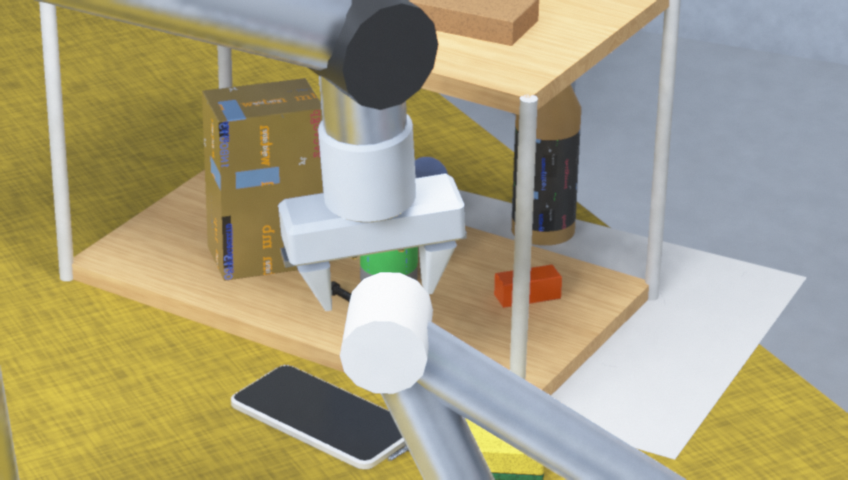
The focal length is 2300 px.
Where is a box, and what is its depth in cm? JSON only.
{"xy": [257, 170], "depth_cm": 203.2}
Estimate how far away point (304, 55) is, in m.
1.522
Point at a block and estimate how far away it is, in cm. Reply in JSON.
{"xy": [540, 285], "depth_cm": 204.3}
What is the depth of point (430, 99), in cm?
244.6
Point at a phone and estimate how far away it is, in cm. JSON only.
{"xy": [321, 416], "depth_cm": 190.3}
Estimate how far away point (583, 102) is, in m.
4.326
